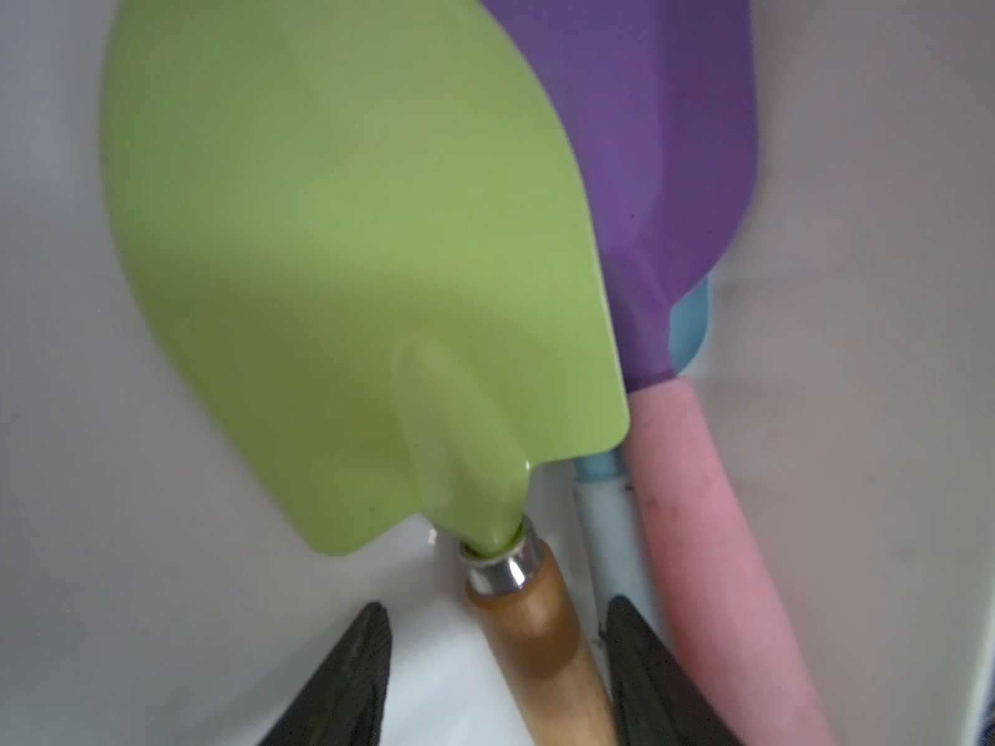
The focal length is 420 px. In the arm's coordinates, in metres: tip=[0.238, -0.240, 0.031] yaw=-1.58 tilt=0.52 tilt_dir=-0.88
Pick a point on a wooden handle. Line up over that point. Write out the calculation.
Wooden handle: at (530, 623)
Going straight down, the gripper lands at: (498, 618)
Gap right in the image ≈ 0.005 m
Gap up in the image ≈ 0.002 m
Image right, in the arm's axes = (cos(yaw), sin(yaw)) = (cos(-1.58), sin(-1.58)) = (-0.009, -1.000)
Image up, in the arm's axes = (-sin(yaw), cos(yaw)) = (1.000, -0.009)
Move = gap right × image right + gap up × image up = 0.005 × (-0.009, -1.000) + 0.002 × (1.000, -0.009) = (0.002, -0.005) m
New position = tip + move = (0.238, -0.240) + (0.002, -0.005) = (0.240, -0.245) m
Length of the move = √(0.002² + (-0.005)²) = 0.005 m
Lined up to begin with (within 0.02 m)? 0.005 < 0.02, so yes
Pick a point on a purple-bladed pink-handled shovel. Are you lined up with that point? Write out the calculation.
Purple-bladed pink-handled shovel: at (642, 68)
Going straight down, the gripper lands at: (498, 618)
Gap right in the image ≈ 0.028 m
Gap up in the image ≈ 0.109 m
Image right, in the arm's axes = (cos(yaw), sin(yaw)) = (cos(-1.58), sin(-1.58)) = (-0.009, -1.000)
Image up, in the arm's axes = (-sin(yaw), cos(yaw)) = (1.000, -0.009)
Move = gap right × image right + gap up × image up = 0.028 × (-0.009, -1.000) + 0.109 × (1.000, -0.009) = (0.109, -0.029) m
New position = tip + move = (0.238, -0.240) + (0.109, -0.029) = (0.347, -0.269) m
Length of the move = √(0.109² + (-0.029)²) = 0.113 m
Lined up (within 0.02 m)? 0.113 ≥ 0.02, so no
